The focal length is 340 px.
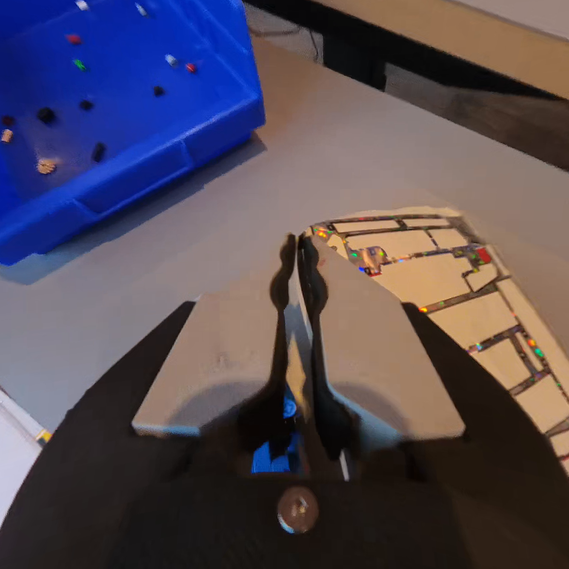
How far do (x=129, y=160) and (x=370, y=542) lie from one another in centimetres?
23.7

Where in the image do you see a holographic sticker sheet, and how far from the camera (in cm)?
(467, 326), 20.6 cm

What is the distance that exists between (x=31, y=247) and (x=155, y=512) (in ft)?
0.789

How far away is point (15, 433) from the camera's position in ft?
0.733

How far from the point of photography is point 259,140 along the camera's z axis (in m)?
0.282

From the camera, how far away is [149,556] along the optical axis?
4.8 centimetres

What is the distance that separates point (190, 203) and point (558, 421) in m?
0.281

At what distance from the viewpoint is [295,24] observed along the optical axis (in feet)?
1.041

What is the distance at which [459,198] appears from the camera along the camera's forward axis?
245 millimetres

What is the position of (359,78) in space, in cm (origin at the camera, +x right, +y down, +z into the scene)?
(7.9, -21.7, 34.4)

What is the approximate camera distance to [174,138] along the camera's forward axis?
0.225m

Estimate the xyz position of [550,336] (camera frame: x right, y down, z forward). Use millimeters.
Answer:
(167, 32, 207)

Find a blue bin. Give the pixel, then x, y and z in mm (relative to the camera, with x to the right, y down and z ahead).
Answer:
[202,149], at (-58, -98, 243)

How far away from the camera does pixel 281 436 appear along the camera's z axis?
157 millimetres

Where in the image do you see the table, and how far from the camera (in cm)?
(335, 149), 27.1 cm

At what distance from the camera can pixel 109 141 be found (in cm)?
29.4
